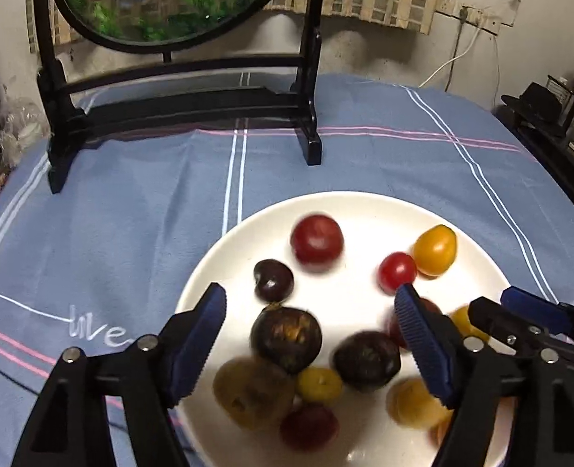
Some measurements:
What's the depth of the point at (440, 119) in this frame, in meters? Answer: I'd estimate 0.388 m.
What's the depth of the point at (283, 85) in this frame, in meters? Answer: I'd estimate 0.448 m.
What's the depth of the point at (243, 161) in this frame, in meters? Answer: I'd estimate 0.319 m.
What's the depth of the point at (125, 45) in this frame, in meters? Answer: I'd estimate 0.234 m.
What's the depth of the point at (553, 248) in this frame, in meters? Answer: I'd estimate 0.234 m.
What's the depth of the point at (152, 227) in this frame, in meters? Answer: I'd estimate 0.239 m.
